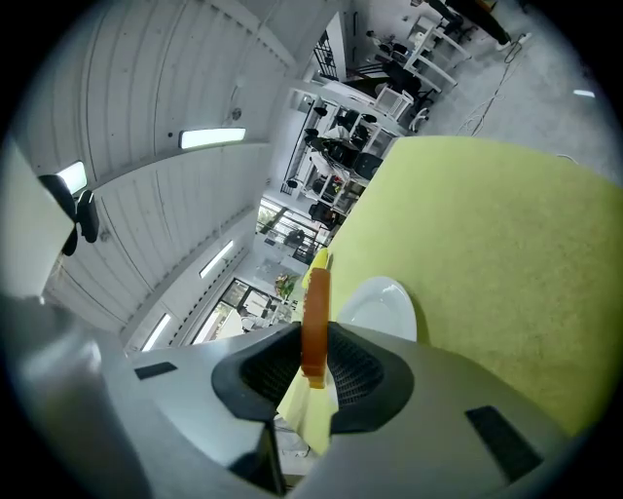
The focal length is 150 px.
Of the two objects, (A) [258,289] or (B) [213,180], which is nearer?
(B) [213,180]

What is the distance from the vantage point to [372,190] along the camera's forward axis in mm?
385

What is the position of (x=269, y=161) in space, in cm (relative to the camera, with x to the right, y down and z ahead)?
(-117.2, -236.3, 341.8)

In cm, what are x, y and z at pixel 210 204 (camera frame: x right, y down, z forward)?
(-204.5, -93.6, 249.5)

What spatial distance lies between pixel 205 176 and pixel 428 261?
118.23 inches

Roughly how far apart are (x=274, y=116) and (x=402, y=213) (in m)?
4.056

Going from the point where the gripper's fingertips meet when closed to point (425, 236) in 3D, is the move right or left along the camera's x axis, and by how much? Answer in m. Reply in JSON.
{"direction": "right", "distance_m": 0.133}

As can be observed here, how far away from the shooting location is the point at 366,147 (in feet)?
7.599

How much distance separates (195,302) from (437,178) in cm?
494.1

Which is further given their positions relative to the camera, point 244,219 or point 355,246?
point 244,219

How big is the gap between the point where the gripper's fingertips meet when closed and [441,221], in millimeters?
165

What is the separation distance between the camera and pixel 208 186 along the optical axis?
7.248 ft

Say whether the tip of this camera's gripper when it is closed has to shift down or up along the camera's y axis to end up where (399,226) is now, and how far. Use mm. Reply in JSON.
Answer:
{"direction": "up", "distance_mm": 90}

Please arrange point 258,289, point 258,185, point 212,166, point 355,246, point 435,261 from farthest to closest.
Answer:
1. point 258,289
2. point 258,185
3. point 212,166
4. point 355,246
5. point 435,261

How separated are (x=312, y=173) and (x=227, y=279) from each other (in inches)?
162.34

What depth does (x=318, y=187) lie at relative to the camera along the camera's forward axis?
10.448ft

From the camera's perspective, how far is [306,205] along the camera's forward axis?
18.130ft

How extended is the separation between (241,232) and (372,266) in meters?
4.670

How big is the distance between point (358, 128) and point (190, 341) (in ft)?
20.900

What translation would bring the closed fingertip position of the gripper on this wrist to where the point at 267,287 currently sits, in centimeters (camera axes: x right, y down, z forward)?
(-155.0, 113.8, 460.3)

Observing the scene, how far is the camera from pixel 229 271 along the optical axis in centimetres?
447.0

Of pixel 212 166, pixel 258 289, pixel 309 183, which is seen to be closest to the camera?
pixel 212 166

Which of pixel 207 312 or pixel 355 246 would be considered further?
pixel 207 312

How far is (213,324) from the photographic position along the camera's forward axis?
3.640m

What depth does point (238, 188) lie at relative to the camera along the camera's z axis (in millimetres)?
3191

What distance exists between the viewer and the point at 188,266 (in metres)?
2.348

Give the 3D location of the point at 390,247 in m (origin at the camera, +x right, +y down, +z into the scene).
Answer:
(0.114, -0.006, 0.204)
